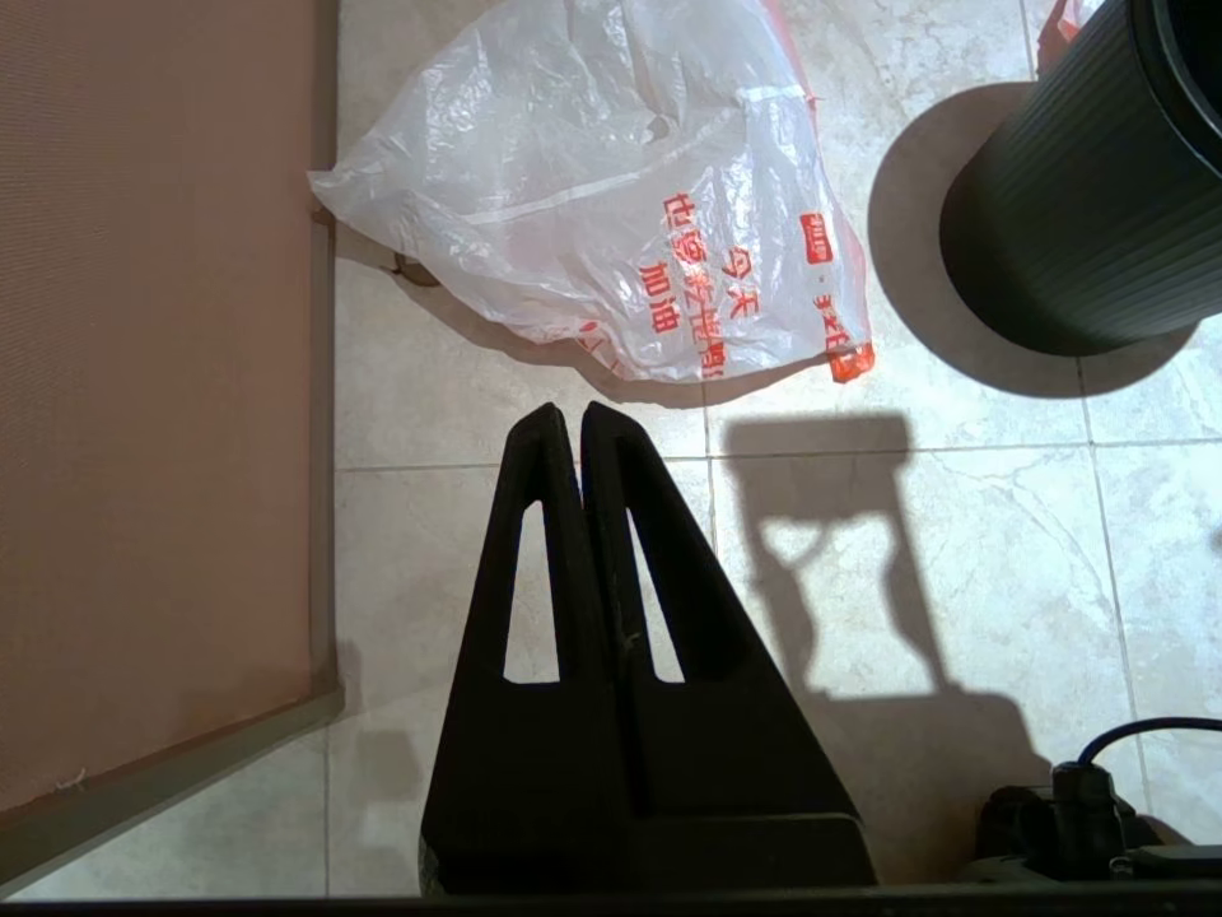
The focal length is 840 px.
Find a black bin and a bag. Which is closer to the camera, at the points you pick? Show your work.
Black bin: pixel (1129, 201), depth ~ 47.4 cm
Bag: pixel (586, 163), depth ~ 65.2 cm
Depths: 47.4 < 65.2
Closer: black bin
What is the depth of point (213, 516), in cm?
46.0
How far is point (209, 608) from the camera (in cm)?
45.2
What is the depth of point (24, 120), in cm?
32.1
